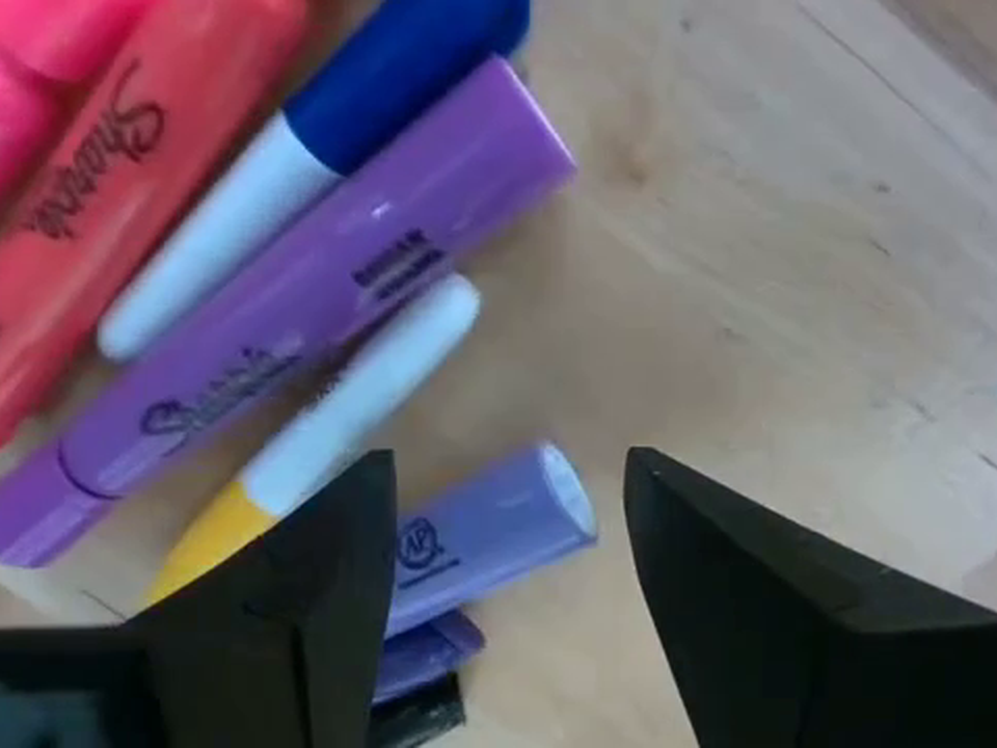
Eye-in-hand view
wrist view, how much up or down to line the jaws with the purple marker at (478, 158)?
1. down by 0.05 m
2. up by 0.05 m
2
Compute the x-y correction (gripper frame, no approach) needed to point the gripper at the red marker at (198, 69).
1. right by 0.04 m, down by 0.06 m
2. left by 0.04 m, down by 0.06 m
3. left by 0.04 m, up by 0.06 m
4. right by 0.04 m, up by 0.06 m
3
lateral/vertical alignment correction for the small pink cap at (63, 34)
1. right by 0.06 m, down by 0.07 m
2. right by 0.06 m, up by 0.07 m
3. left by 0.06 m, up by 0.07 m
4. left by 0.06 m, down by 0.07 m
3
